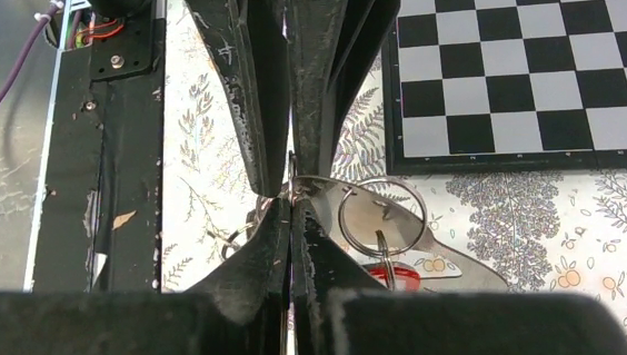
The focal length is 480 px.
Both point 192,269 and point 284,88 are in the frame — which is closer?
point 284,88

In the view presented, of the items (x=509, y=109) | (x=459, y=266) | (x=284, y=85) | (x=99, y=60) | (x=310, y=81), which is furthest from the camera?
(x=99, y=60)

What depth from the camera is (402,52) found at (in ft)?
1.420

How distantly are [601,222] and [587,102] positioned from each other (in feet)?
0.311

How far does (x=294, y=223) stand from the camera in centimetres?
12.1

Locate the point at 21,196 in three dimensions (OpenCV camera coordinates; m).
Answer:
(-0.289, 0.019, 0.464)

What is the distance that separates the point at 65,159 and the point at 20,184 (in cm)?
5.2

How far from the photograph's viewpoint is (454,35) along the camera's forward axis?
0.431 metres

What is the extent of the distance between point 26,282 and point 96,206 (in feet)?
0.296

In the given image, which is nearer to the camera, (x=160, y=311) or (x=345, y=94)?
(x=160, y=311)

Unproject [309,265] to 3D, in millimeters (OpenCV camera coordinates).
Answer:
(-1, 16, 92)

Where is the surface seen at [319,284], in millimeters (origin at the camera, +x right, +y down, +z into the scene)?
(1, 18, 83)

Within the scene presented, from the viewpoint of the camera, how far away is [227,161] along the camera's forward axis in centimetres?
44.5

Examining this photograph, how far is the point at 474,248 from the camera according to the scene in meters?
0.385

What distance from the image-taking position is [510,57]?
415 millimetres

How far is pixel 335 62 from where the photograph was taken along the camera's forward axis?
0.148m

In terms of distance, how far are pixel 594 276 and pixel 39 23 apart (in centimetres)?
60.9

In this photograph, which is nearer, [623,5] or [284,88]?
[284,88]

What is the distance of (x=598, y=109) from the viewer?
0.387 meters

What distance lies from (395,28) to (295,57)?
341 mm

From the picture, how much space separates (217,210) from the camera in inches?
16.89

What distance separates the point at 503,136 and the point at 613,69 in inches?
4.27

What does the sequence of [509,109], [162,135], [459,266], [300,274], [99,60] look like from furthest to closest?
[99,60] → [162,135] → [509,109] → [459,266] → [300,274]
